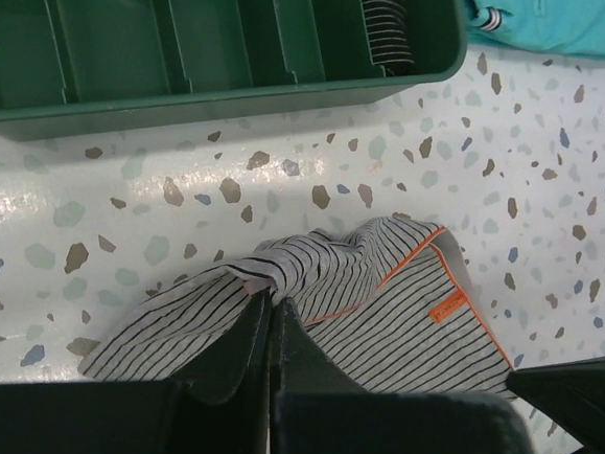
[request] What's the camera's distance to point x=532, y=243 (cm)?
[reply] around 40.5 centimetres
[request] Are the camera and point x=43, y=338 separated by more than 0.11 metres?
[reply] yes
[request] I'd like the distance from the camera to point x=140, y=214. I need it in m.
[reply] around 0.272 metres
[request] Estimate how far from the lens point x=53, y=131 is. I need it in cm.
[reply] around 22.4 centimetres
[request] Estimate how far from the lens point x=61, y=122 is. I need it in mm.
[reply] around 202 millimetres
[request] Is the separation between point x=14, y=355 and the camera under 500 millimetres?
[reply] yes
